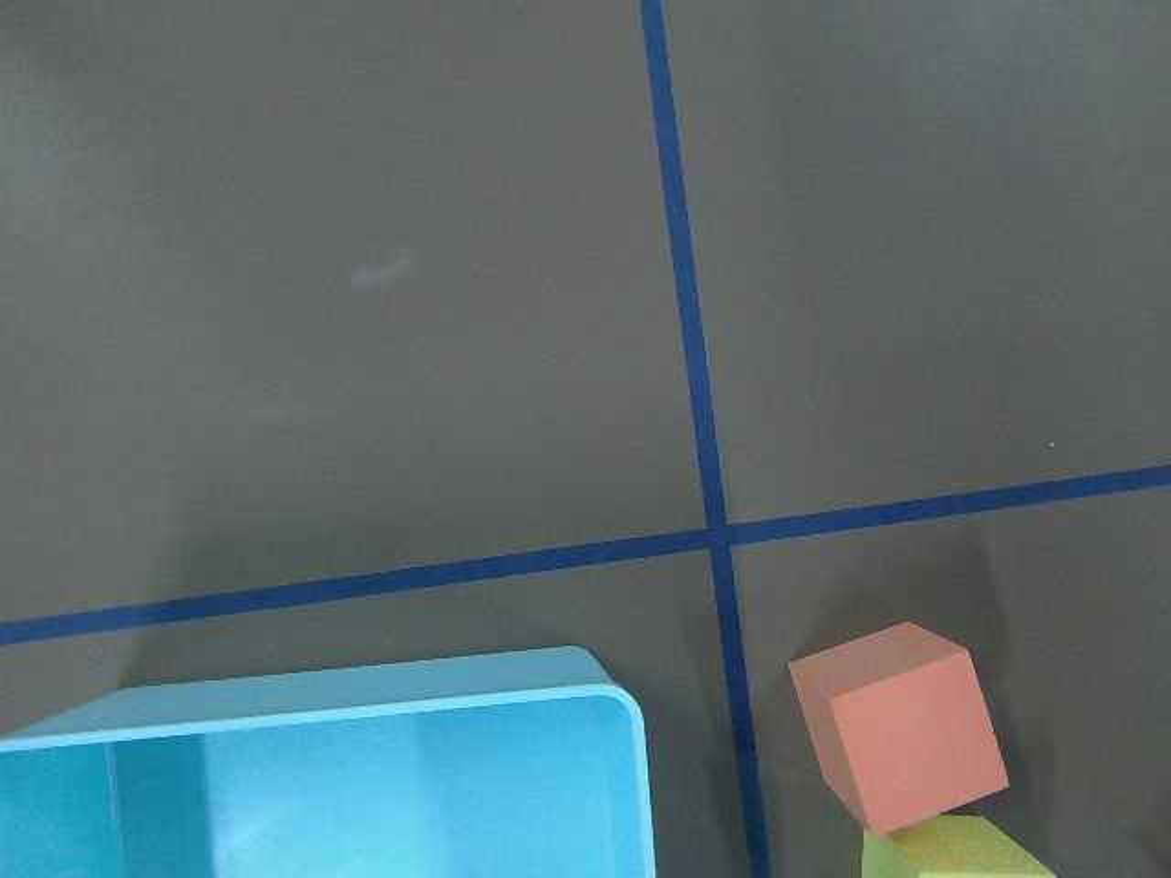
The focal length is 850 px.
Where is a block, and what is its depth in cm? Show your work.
Pixel: (891, 699)
Opposite edges: (870, 636), (930, 816)
Span in the image = sqrt((930 - 870)^2 + (816 - 636)^2) = 190 px
Actual span ≈ 8.1 cm
Distance from the camera = focal length * actual span / span in the image = 850 * 8.1 / 190 = 36.2 cm
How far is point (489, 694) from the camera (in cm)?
30.7
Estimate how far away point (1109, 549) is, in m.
0.421
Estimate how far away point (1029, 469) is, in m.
0.419
